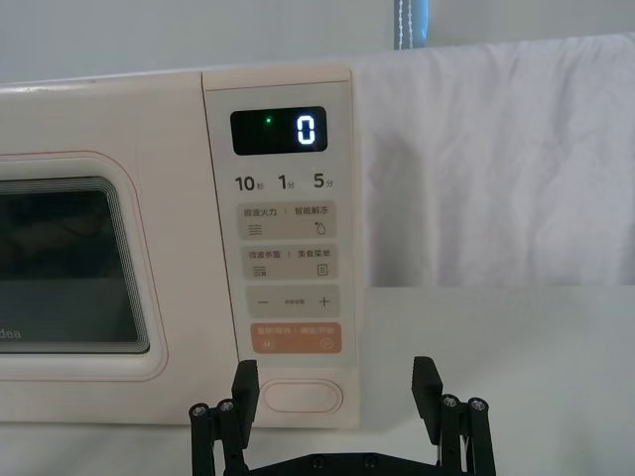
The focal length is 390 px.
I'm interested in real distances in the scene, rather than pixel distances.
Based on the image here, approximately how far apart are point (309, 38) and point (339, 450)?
0.648 metres

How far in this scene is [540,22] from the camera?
24.65 inches

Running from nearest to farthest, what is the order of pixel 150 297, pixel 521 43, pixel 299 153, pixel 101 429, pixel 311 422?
pixel 299 153 < pixel 150 297 < pixel 311 422 < pixel 101 429 < pixel 521 43

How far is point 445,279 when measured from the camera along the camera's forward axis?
60.1 centimetres

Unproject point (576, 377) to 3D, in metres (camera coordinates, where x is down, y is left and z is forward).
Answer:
(0.119, -0.226, 0.336)

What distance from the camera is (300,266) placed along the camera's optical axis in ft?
0.782

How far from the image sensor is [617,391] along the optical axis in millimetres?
319

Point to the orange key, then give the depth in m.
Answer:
[296, 338], 0.255 m

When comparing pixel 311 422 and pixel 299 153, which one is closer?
pixel 299 153

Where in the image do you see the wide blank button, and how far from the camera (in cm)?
(302,396), 27.0 cm

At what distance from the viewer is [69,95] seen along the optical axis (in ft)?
0.707

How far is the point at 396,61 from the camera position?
51.6cm

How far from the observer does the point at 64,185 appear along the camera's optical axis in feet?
0.772

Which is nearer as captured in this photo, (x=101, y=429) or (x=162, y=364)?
(x=162, y=364)

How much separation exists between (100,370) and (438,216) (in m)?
0.464

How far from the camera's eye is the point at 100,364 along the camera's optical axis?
10.90 inches

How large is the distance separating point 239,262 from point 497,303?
0.349 m

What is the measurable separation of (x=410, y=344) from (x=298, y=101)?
0.909ft

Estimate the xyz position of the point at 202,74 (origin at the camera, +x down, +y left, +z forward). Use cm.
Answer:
(-9.0, 6.2, 21.2)
